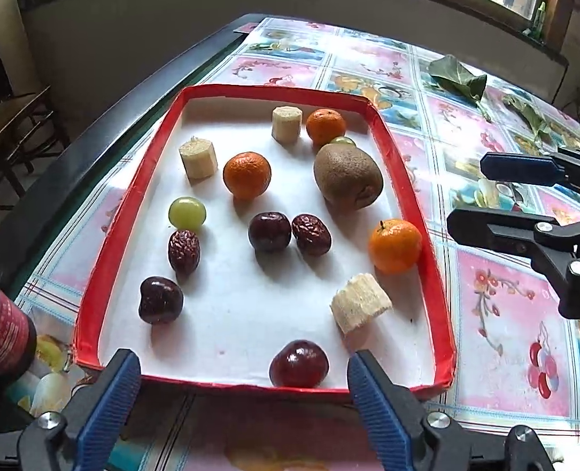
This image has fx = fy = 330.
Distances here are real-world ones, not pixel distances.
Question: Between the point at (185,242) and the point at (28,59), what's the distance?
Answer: 1893 millimetres

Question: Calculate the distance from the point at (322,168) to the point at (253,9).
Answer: 1284 millimetres

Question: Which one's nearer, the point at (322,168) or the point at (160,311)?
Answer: the point at (160,311)

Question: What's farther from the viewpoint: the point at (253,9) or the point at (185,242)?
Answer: the point at (253,9)

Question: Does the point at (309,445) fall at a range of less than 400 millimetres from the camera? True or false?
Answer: true

